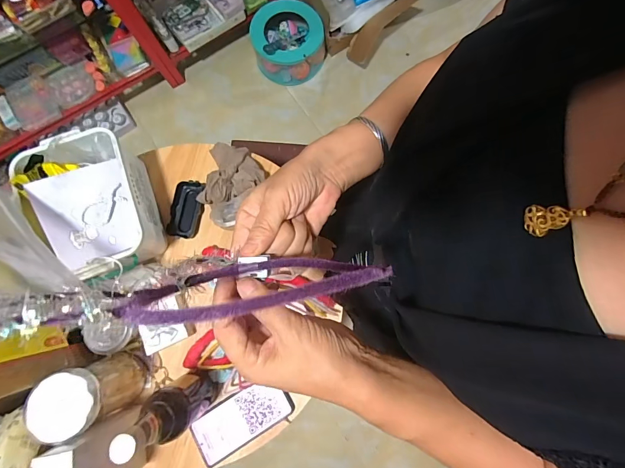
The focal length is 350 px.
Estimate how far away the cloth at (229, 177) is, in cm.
66.1
